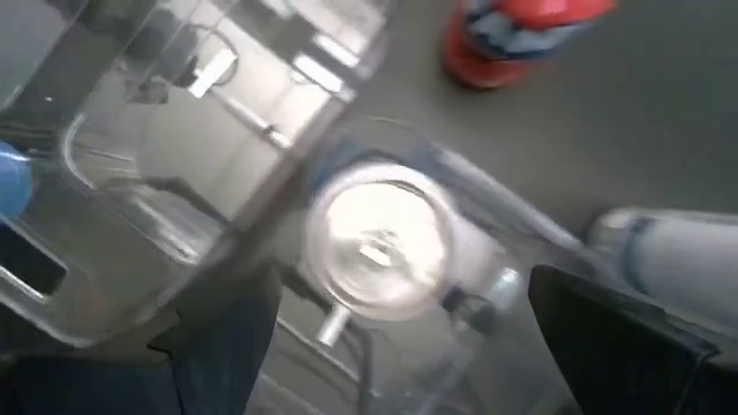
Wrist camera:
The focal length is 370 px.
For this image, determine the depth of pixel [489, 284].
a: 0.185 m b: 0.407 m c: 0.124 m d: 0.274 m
d: 0.274 m
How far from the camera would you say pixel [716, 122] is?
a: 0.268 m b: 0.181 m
a: 0.268 m
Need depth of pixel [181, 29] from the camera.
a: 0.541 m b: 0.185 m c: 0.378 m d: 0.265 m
d: 0.265 m
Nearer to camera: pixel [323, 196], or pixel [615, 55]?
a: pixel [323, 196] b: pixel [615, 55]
a: pixel [323, 196]
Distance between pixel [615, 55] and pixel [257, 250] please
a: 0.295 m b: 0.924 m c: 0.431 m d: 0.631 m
a: 0.295 m
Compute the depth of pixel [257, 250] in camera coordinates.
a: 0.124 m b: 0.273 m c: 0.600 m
b: 0.273 m
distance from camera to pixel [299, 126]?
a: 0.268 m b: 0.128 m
a: 0.268 m
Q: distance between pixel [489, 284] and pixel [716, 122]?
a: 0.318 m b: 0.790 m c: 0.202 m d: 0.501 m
c: 0.202 m
